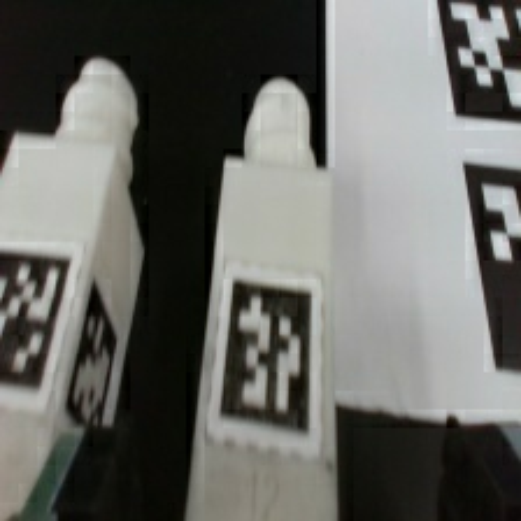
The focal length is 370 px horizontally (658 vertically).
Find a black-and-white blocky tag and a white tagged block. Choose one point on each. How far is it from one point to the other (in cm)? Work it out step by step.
Black-and-white blocky tag: at (494, 194), depth ≈ 13.9 cm
White tagged block: at (263, 438), depth ≈ 7.9 cm
Offset in the image plane ≈ 9.3 cm
Depth offset = 13.9 − 7.9 = 6.0 cm
Straight-line distance = √(offset in the image plane² + depth offset²) = √(9.3² + 6.0²) = 11.1 cm
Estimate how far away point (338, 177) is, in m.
0.141
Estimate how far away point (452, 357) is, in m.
0.117
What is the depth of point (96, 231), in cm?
9.6
